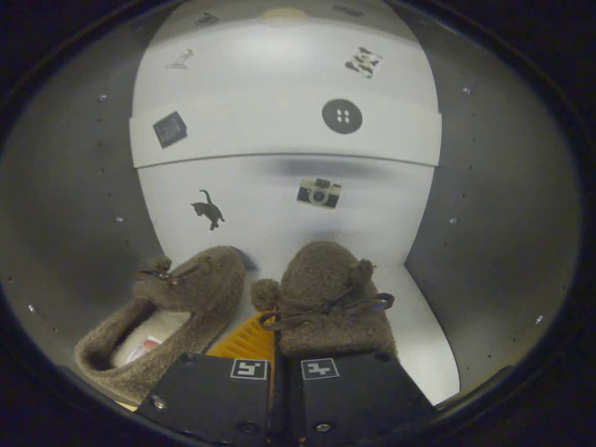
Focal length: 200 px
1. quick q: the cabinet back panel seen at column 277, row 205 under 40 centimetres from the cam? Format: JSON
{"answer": true}
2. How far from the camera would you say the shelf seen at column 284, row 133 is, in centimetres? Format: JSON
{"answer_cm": 18.1}
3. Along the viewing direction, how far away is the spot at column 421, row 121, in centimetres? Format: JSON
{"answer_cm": 17.0}
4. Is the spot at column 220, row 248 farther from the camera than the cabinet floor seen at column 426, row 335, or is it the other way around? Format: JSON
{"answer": "spot at column 220, row 248"}
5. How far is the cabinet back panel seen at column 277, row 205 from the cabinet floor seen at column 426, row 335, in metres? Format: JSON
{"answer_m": 0.232}
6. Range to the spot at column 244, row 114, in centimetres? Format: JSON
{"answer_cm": 16.8}
